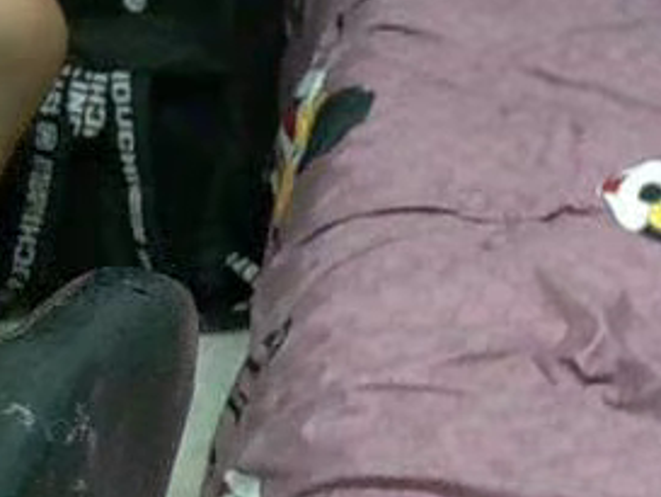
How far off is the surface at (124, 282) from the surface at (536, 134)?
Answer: 0.713 meters
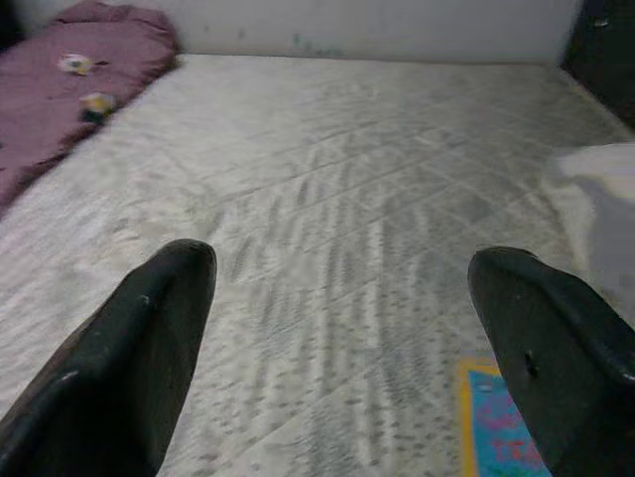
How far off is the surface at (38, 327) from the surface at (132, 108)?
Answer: 0.680 meters
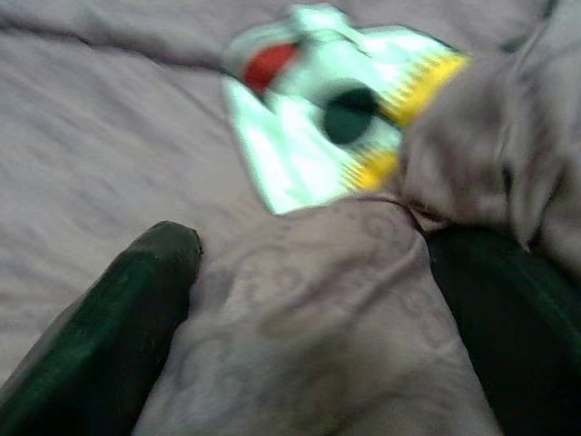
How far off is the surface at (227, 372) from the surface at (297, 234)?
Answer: 0.036 meters
